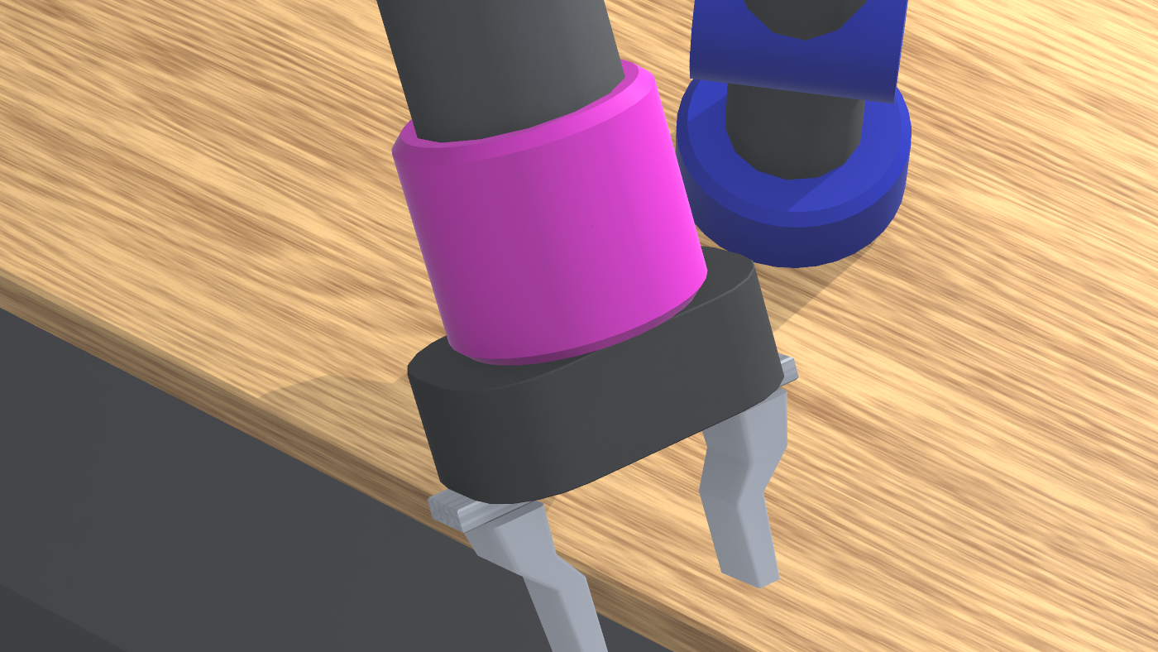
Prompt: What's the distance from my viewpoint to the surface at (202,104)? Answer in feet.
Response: 4.3 feet

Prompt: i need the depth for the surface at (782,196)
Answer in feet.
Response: 4.1 feet

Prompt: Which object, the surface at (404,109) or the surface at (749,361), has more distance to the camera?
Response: the surface at (404,109)

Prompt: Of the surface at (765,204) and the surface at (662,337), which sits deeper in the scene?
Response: the surface at (765,204)

